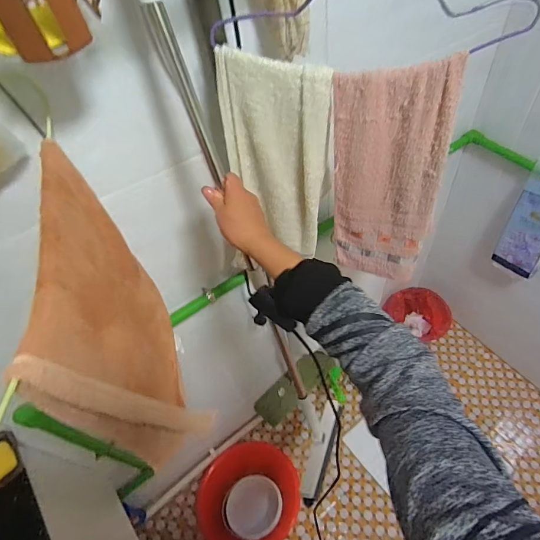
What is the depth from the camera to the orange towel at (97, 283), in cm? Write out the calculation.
Edges: (39, 164), (211, 425)
Real size across the view ~ 40.6 cm
Apparent size = sqrt((211 - 39)**2 + (425 - 164)**2) = 313 px
Focal length ~ 360 px
Distance = focal length * real size / apparent size = 360 * 40.6 / 313 = 46.7 cm
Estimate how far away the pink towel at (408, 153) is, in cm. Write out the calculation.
Edges: (429, 61), (384, 278)
Real size across the view ~ 34.6 cm
Apparent size = sqrt((429 - 384)**2 + (278 - 61)**2) = 222 px
Distance = focal length * real size / apparent size = 360 * 34.6 / 222 = 56.1 cm
